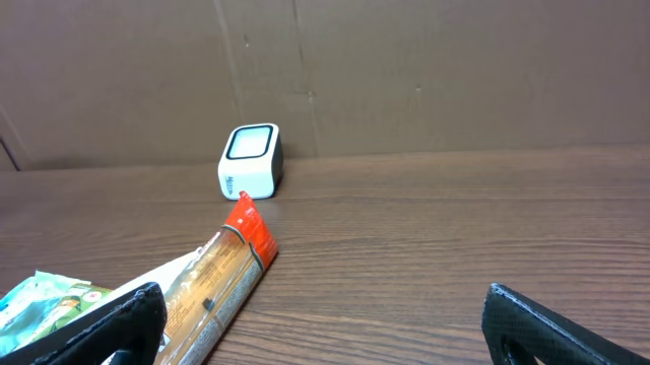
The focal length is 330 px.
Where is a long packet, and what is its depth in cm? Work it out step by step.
Position in the image: (213, 285)
Endpoints: (185, 267), (240, 306)
Span in pixels = sqrt((240 - 185)^2 + (306 - 267)^2) = 67 px
True span ≈ 6.6 cm
Depth = focal length * true span / span in pixels = 330 * 6.6 / 67 = 32.5 cm
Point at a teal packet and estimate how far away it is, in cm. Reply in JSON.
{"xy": [27, 303], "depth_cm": 33.3}
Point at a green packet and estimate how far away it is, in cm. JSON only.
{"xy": [84, 294], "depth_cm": 32.5}
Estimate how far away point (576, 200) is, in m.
0.419
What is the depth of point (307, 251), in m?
0.400
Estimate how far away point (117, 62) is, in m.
0.676
